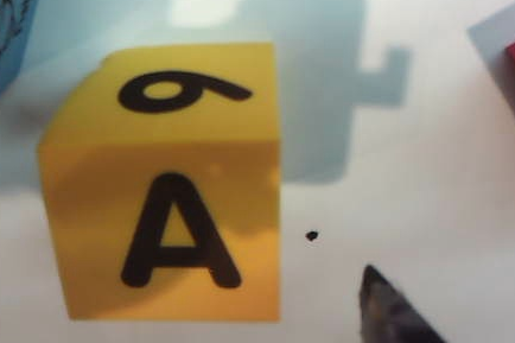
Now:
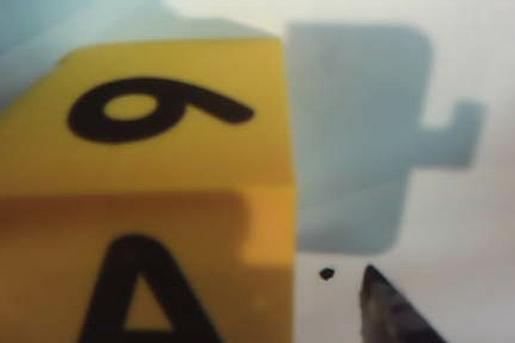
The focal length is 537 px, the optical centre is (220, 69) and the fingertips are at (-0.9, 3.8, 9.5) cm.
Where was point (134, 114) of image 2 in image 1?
[166, 95]
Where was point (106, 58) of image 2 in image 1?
[141, 57]
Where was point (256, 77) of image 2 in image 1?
[254, 70]
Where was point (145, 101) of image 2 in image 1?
[173, 86]
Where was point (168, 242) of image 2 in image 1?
[192, 178]
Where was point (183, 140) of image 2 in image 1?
[202, 112]
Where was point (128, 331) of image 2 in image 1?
[164, 246]
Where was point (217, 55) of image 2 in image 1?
[224, 55]
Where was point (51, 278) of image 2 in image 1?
[110, 205]
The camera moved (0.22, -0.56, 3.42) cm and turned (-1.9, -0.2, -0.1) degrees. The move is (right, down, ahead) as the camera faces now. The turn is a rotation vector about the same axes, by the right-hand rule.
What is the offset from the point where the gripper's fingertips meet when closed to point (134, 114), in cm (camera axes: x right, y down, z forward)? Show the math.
Same point in image 1: (166, 95)
Lens distortion: small
With the camera's turn undone = (166, 95) rotated by (1.9, 0.2, 0.1) degrees = (168, 77)
Disparity in y = 77 - 114 = -37 px
Pixels from centre = 77 - 69 = 8 px
Depth = (focal length · move down - pixels from centre · move ahead) / disparity = (537 · (-0.56) - 8 · 3.42) / (-37) = (-300.72 - 27.36) / (-37) = -328.08 / (-37) = 8.9 cm
Right of the camera = (x - centre x) · depth / focal length = (134 - 220) · 8.9 / 537 = -1.4 cm
Down from the camera = (y - centre y) · depth / focal length = (114 - 69) · 8.9 / 537 = 0.7 cm
Offset = (right, down, depth) - fingertips = (-1.4, 0.7, 8.9) - (-0.9, 3.8, 9.5) = (-0.5, -3.1, -0.6) cm
Would closing now pinch that exact spot? no
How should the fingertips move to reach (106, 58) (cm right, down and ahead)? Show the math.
Same point in image 1: (141, 57)
Lens distortion: small
With the camera's turn undone = (141, 57) rotated by (1.9, 0.2, 0.1) degrees = (143, 39)
Disparity in x = 143 - 106 = 37 px
Pixels from centre = 143 - 220 = -77 px
Depth = (focal length · move right - pixels from centre · move ahead) / disparity = (537 · 0.22 - (-77) · 3.42) / 37 = (118.14 - (-263.34)) / 37 = 381.48 / 37 = 10.3 cm
Right of the camera = (x - centre x) · depth / focal length = (106 - 220) · 10.3 / 537 = -2.2 cm
Down from the camera = (y - centre y) · depth / focal length = (58 - 69) · 10.3 / 537 = -0.2 cm
Offset = (right, down, depth) - fingertips = (-2.2, -0.2, 10.3) - (-0.9, 3.8, 9.5) = (-1.3, -4.0, 0.8) cm
Would closing now pinch that exact spot? no
